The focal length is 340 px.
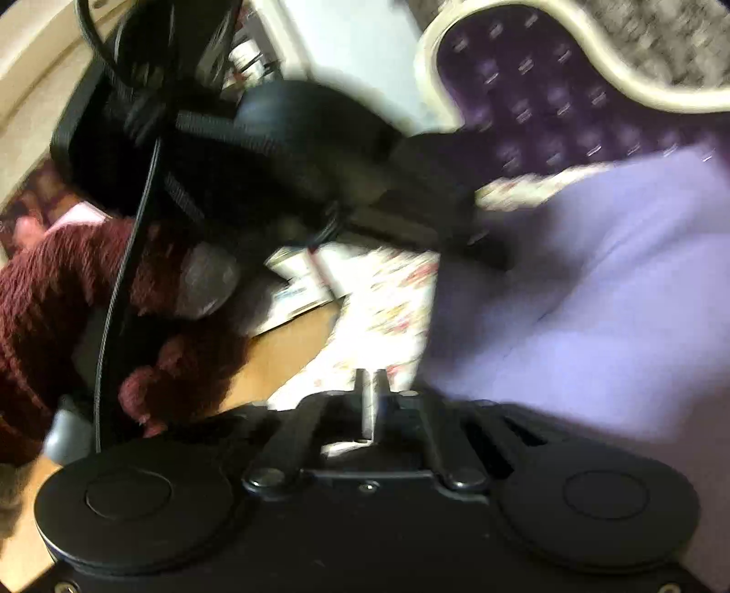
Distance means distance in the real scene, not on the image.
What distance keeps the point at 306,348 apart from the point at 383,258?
0.68m

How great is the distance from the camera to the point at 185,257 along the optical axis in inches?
3.47

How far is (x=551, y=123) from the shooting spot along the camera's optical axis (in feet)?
2.05

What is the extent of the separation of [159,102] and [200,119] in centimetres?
1.6

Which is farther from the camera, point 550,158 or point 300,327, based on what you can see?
point 300,327

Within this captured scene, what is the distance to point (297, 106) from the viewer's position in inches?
2.85

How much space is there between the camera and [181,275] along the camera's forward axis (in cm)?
8.8

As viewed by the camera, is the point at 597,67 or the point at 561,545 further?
the point at 597,67

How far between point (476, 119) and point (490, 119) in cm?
3.8

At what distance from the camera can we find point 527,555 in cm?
3.6

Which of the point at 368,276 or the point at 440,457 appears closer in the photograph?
the point at 440,457

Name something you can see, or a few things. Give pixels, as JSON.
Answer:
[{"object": "garment", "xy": [593, 297]}]

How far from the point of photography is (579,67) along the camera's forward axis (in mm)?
508

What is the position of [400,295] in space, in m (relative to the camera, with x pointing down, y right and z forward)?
(-0.005, 0.038, 0.413)

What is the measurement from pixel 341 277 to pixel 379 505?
130.8 cm

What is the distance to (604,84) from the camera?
484 mm

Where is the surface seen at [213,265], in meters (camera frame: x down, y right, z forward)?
(-0.010, -0.046, 0.093)

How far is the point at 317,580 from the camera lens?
0.03 metres
